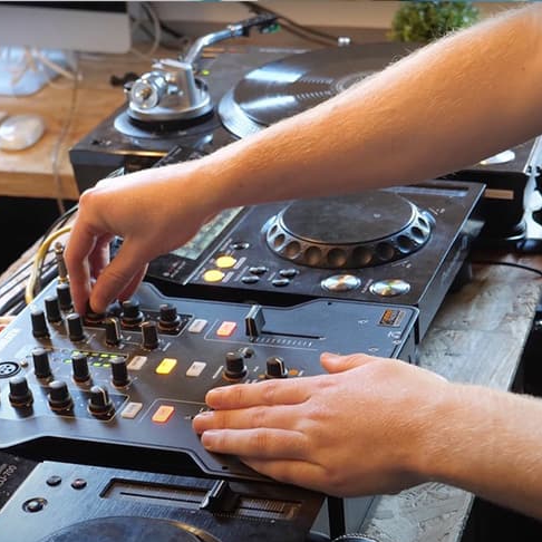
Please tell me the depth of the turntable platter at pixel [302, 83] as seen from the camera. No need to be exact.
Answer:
About 69in.
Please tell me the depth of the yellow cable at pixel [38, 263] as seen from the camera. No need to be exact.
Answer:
About 58in.
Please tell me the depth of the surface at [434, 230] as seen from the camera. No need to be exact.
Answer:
About 59in.
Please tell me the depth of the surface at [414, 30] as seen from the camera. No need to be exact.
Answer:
About 77in.
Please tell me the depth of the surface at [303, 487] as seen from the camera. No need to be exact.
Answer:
About 47in.
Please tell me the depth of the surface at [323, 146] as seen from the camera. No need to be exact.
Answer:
About 54in.
